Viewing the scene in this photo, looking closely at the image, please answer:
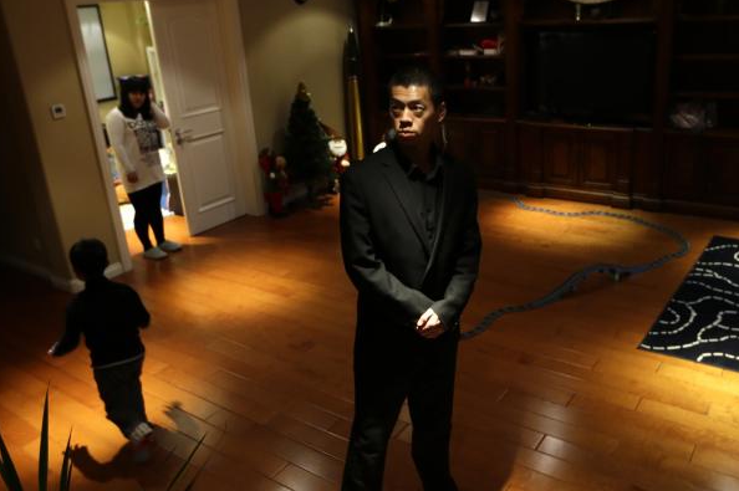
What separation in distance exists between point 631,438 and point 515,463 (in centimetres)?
58

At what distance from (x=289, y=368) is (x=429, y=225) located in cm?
194

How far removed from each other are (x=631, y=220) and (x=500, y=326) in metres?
2.41

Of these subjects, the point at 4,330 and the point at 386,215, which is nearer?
the point at 386,215

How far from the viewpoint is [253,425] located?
331 cm

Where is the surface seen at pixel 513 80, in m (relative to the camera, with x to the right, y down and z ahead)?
(1.44, -1.66, 6.42)

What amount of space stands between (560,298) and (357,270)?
269cm

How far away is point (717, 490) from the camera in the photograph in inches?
104

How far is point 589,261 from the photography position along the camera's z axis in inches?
195

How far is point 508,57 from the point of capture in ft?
20.9

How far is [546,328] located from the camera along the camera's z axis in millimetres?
4020

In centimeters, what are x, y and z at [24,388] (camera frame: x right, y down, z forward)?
(-196, 81, 385)

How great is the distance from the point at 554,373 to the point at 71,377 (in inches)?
109

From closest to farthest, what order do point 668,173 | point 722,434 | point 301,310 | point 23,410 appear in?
point 722,434, point 23,410, point 301,310, point 668,173

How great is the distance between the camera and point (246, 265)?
17.7 ft

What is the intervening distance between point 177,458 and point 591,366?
7.25 feet

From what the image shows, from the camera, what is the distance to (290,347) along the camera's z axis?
4.04 m

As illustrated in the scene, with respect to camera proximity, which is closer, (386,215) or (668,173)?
(386,215)

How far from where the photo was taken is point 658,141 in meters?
5.78

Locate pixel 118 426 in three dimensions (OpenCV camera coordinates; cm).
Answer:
(-119, 87, 321)

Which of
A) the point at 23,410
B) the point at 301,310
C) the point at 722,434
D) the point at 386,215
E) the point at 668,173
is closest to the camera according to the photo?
the point at 386,215

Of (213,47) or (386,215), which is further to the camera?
(213,47)

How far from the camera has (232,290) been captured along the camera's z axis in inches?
194
